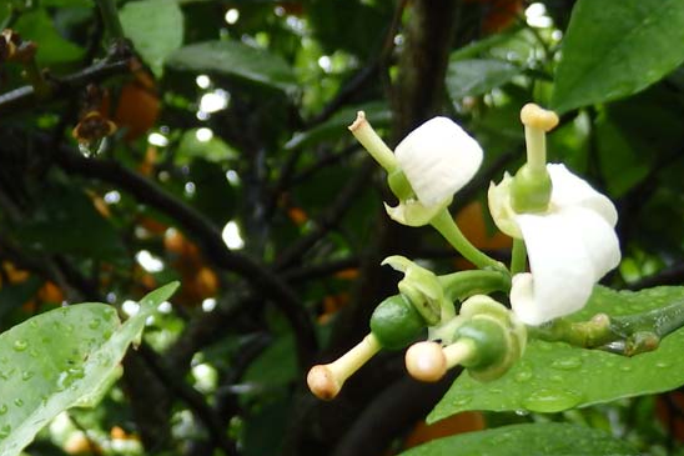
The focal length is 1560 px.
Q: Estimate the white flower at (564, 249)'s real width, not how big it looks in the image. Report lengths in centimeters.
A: 2.0 centimeters.
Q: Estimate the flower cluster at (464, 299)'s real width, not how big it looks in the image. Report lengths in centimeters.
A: 5.6 centimeters.
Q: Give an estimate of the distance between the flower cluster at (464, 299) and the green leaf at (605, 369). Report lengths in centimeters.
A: 6.6 centimeters.
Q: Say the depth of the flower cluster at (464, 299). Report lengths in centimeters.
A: 25.6 centimeters.
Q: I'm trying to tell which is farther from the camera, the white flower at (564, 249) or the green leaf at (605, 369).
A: The green leaf.
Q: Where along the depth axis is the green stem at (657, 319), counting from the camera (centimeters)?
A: 27.4 centimeters.
